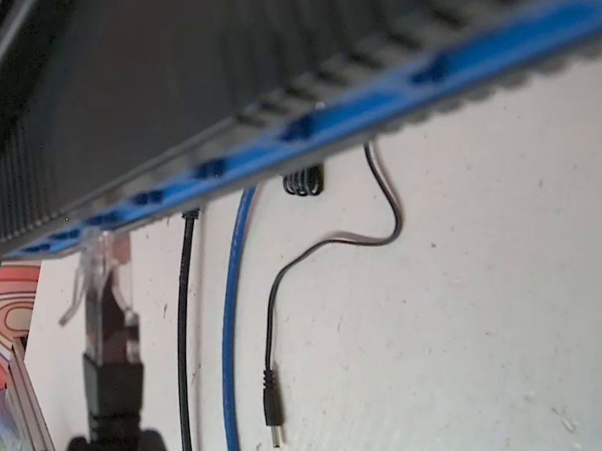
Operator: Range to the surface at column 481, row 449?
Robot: about 225 millimeters
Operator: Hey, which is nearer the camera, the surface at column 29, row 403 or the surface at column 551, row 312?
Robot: the surface at column 551, row 312
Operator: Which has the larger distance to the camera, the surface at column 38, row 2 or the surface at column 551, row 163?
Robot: the surface at column 551, row 163
